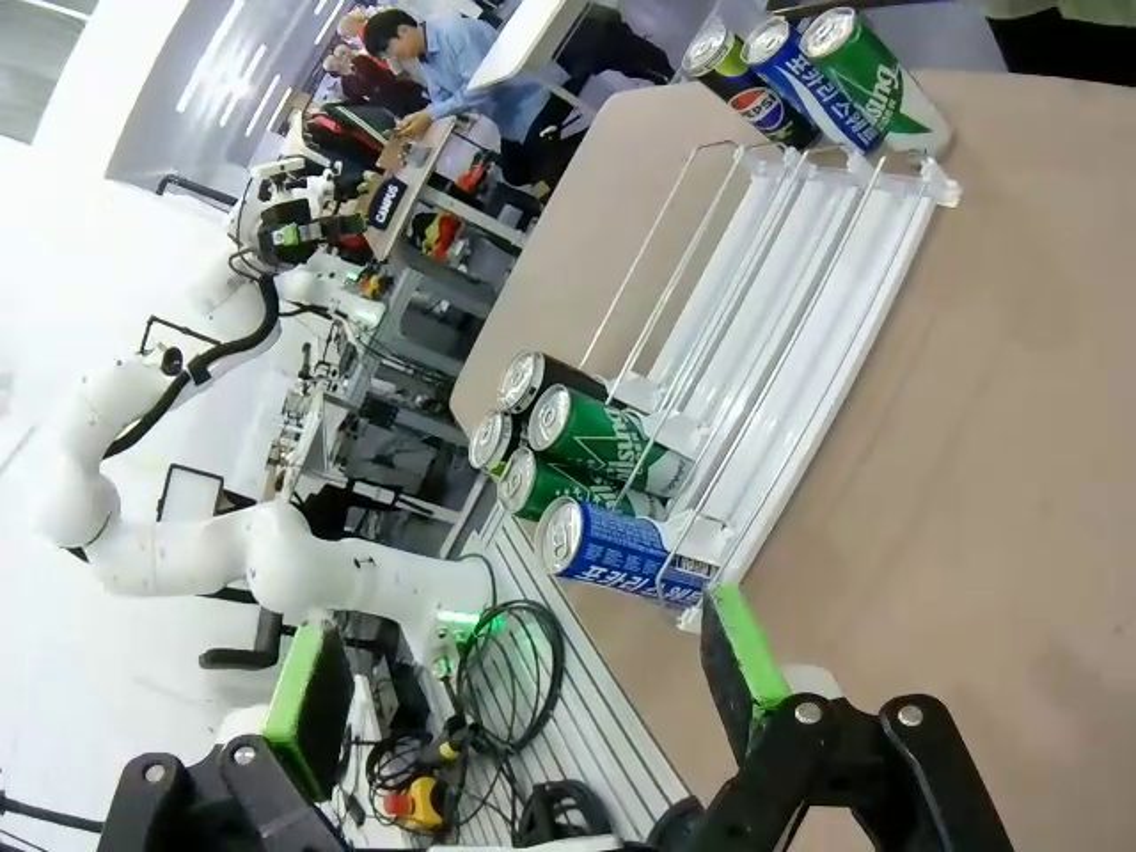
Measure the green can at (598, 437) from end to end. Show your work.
Physical size ≈ 13.2 cm
Opposite edges: (533, 412), (685, 472)
Apparent size = √((685 - 533)² + (472 - 412)²) = 163 px
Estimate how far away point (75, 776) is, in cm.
197.1
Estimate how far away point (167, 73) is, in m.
3.29
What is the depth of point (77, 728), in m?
2.12
